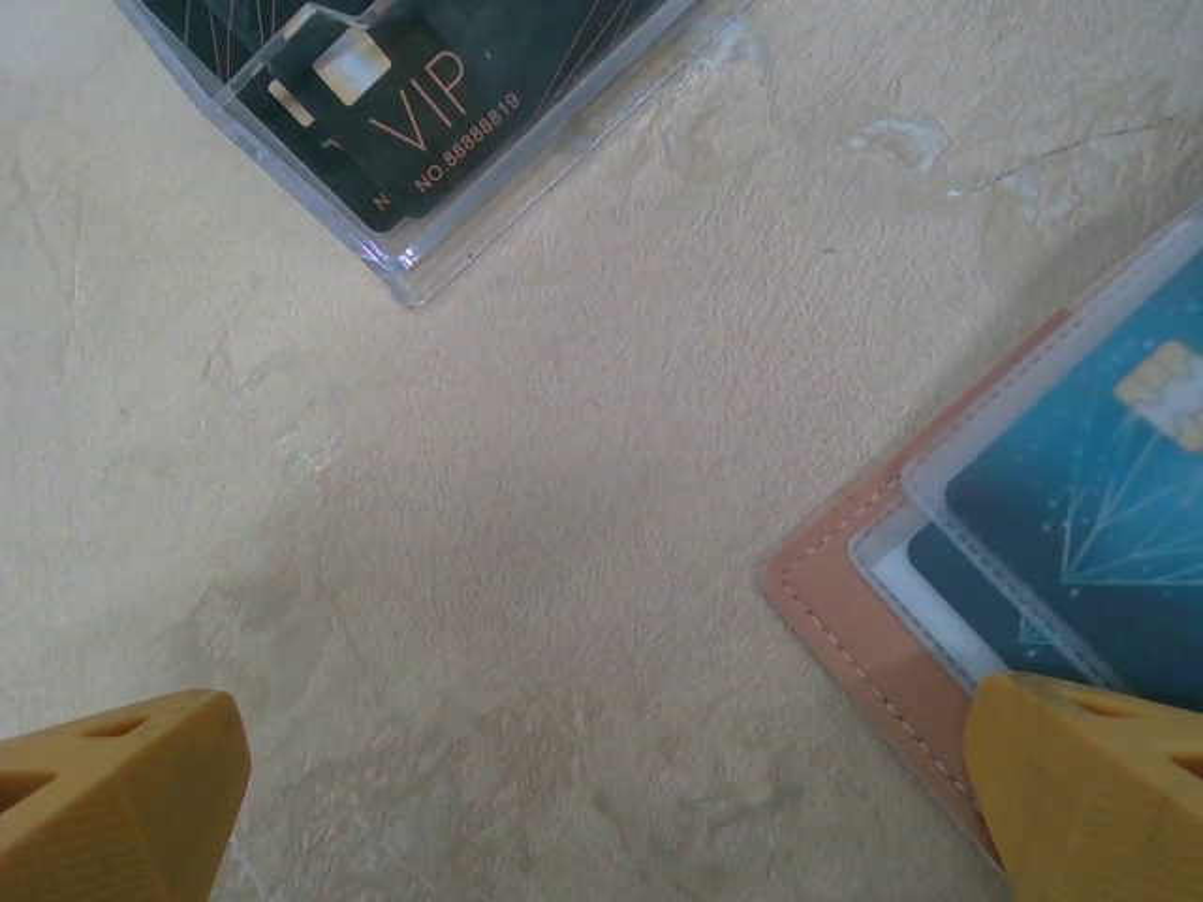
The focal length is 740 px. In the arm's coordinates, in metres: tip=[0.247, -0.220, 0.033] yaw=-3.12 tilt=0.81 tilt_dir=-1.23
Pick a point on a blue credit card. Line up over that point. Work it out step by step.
Blue credit card: pixel (1083, 497)
Spot straight below the gripper: (642, 707)
Error right in the image ≈ 0.061 m
Error up in the image ≈ 0.026 m
Image right, in the arm's axes = (cos(yaw), sin(yaw)) = (cos(-3.12), sin(-3.12)) = (-1.000, -0.022)
Image up, in the arm's axes = (-sin(yaw), cos(yaw)) = (0.022, -1.000)
Move = error right × image right + error up × image up = 0.061 × (-1.000, -0.022) + 0.026 × (0.022, -1.000) = (-0.060, -0.027) m
Goal = tip + move = (0.247, -0.220) + (-0.060, -0.027) = (0.187, -0.247) m
Distance to move = √((-0.060)² + (-0.027)²) = 0.066 m
Already lined up (within 0.02 m)? 0.066 ≥ 0.02, so no
